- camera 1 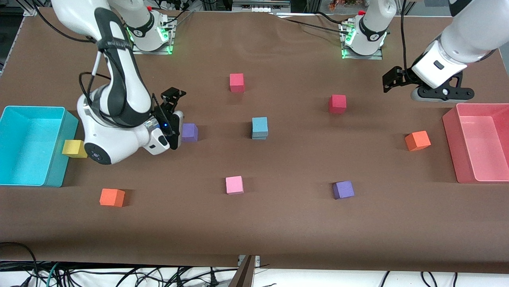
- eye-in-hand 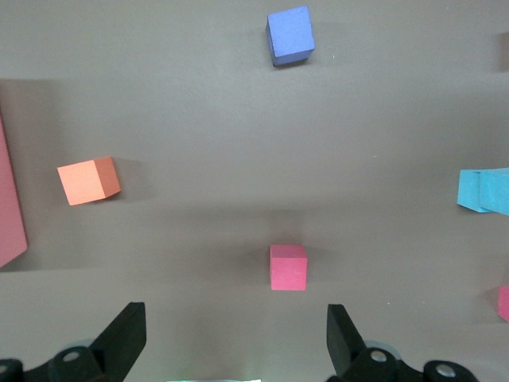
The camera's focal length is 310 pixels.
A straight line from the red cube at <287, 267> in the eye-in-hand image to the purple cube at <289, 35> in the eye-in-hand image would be 35 cm long.
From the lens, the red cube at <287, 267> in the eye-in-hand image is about 51 cm away.
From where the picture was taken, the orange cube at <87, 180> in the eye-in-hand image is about 48 cm away.
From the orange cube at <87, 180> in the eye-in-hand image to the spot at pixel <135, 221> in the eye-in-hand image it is 11 cm.
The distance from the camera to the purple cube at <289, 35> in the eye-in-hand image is 44 cm.
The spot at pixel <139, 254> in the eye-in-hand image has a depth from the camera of 57 cm.
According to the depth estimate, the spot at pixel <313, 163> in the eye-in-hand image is 53 cm from the camera.
